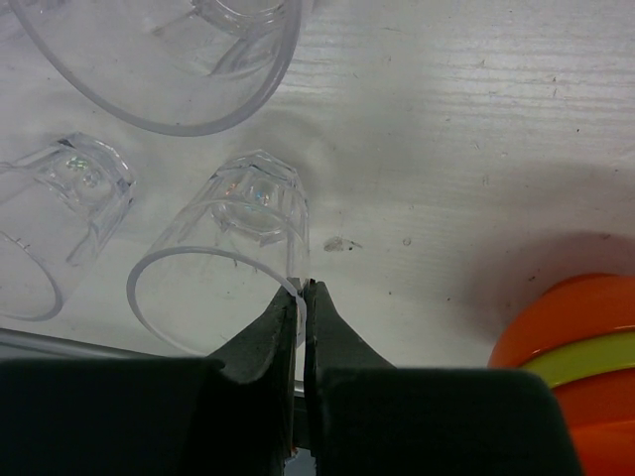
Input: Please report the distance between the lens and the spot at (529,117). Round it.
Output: 14 centimeters
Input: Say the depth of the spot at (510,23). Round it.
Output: 13 centimeters
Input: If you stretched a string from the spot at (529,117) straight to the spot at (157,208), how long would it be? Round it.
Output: 18 centimeters
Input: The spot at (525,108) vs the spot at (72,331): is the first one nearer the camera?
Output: Yes
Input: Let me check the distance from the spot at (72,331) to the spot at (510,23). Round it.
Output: 36 centimeters
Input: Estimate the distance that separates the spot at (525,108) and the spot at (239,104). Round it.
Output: 11 centimeters
